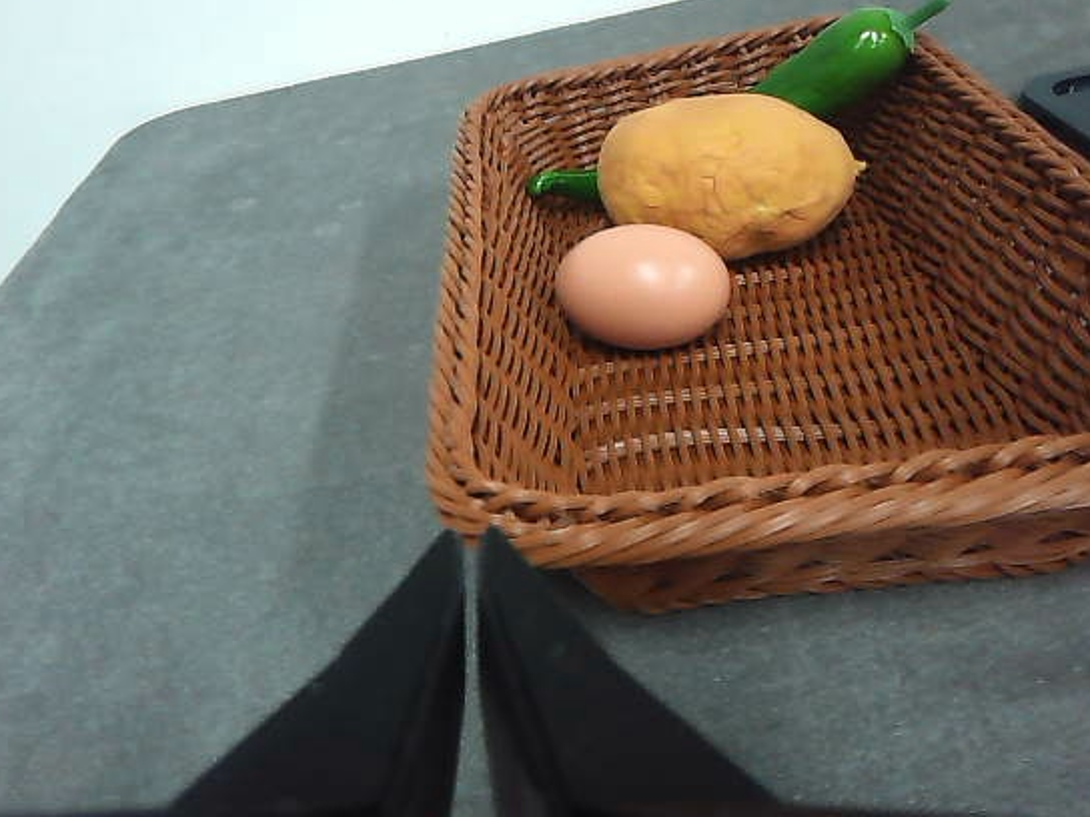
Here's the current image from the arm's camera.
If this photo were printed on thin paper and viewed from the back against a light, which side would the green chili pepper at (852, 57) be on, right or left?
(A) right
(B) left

(B)

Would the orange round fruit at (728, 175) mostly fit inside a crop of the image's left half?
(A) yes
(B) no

(B)

